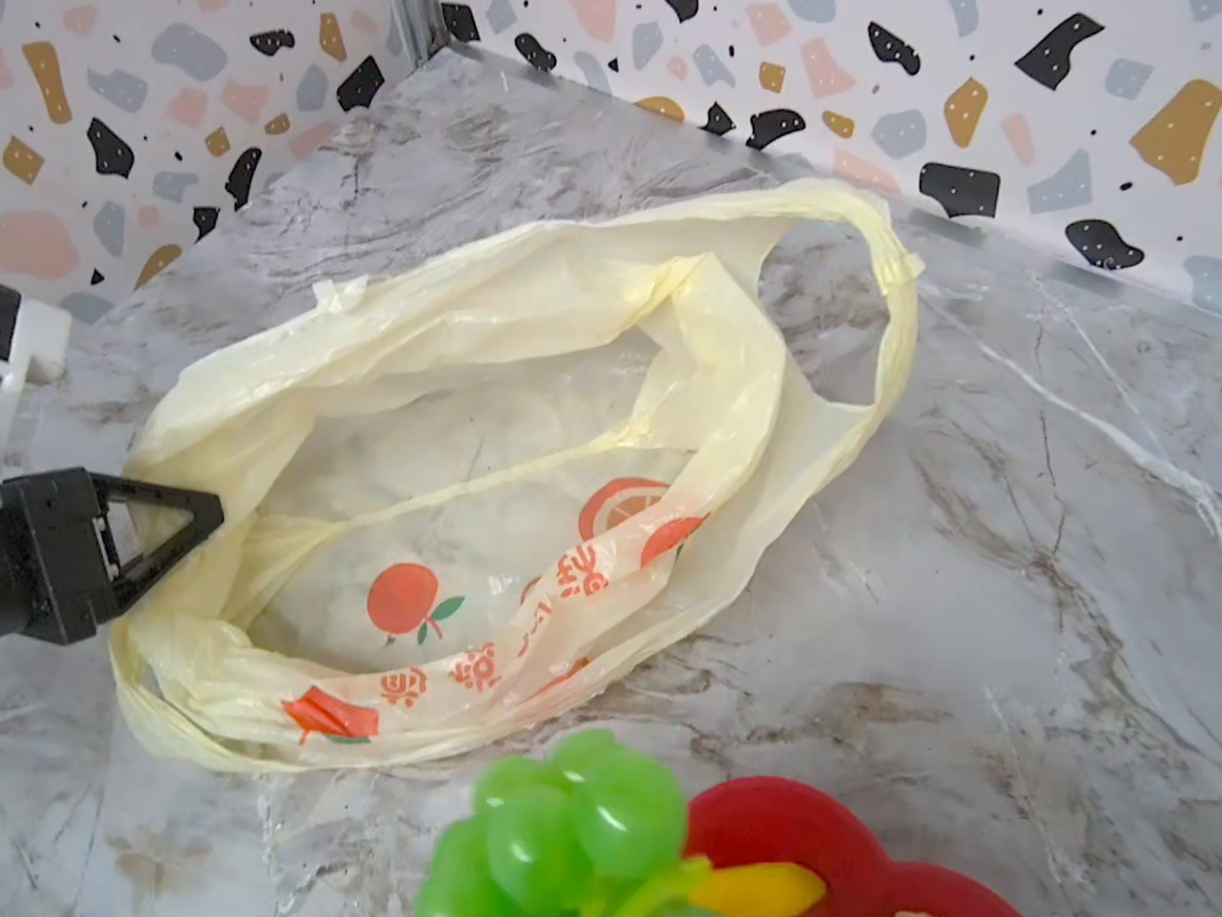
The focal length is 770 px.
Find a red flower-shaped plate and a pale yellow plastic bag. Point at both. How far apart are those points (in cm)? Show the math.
Red flower-shaped plate: at (764, 817), depth ~ 32.5 cm
Pale yellow plastic bag: at (513, 455), depth ~ 48.8 cm
Difference in the image plane ~ 20.3 cm
Depth difference = 48.8 - 32.5 = 16.3 cm
Distance = sqrt(difference in the image plane**2 + depth difference**2) = sqrt(20.3**2 + 16.3**2) = 26.0 cm
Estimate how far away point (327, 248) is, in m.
0.607
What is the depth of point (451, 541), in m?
0.460
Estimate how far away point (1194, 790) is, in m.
0.349
